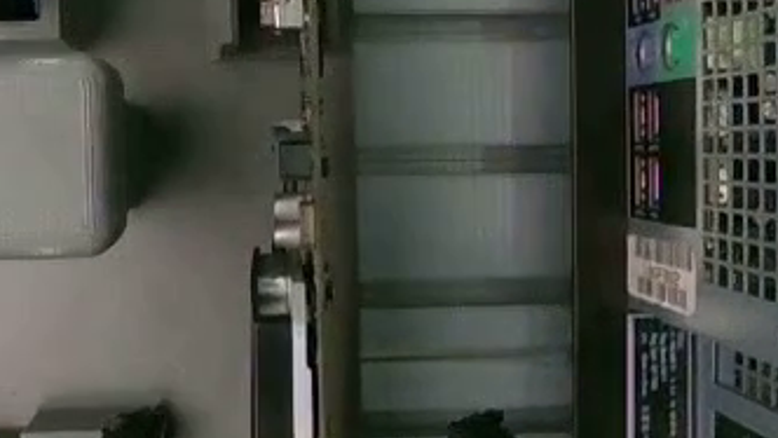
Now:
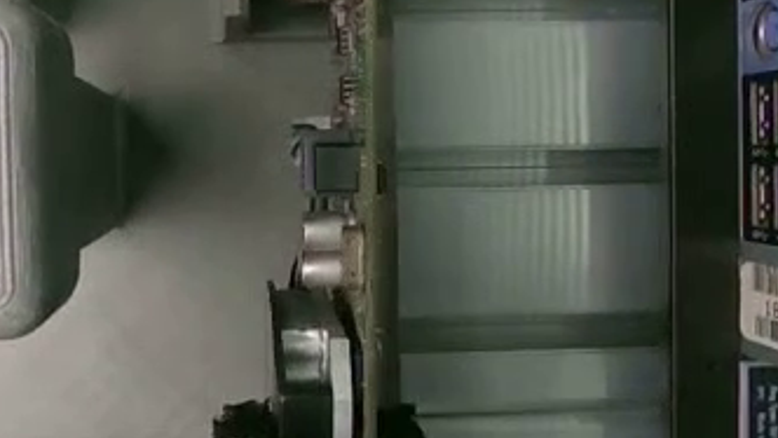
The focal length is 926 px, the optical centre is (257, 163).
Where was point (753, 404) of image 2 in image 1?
[638, 347]
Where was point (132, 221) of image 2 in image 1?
[149, 200]
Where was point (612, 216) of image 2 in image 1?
[531, 199]
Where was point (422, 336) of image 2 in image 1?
[380, 295]
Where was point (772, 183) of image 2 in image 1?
[648, 172]
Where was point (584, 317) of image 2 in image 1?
[509, 280]
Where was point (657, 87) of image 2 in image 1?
[567, 95]
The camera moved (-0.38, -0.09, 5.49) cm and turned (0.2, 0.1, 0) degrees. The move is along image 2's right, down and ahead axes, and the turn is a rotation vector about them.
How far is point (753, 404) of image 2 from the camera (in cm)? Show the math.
In image 1: (638, 347)
Lens distortion: small
With the camera's turn undone = (638, 347) rotated by (-0.2, -0.1, 0) degrees = (636, 350)
Parallax in x = 636 − 753 = -117 px
Pixels from centre = 636 − 257 = 379 px
Depth = (focal length × move right − pixels from centre × move ahead) / parallax = (926 × (-0.38) − 379 × 5.49) / (-117) = (-351.88 − 2080.71) / (-117) = -2432.59 / (-117) = 20.8 cm
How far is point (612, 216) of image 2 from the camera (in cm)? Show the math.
In image 1: (531, 199)
Lens distortion: small
With the camera's turn undone = (531, 199) rotated by (-0.2, -0.1, 0) degrees = (529, 202)
Parallax in x = 529 − 612 = -83 px
Pixels from centre = 529 − 257 = 272 px
Depth = (focal length × move right − pixels from centre × move ahead) / parallax = (926 × (-0.38) − 272 × 5.49) / (-83) = (-351.88 − 1493.28) / (-83) = -1845.16 / (-83) = 22.2 cm
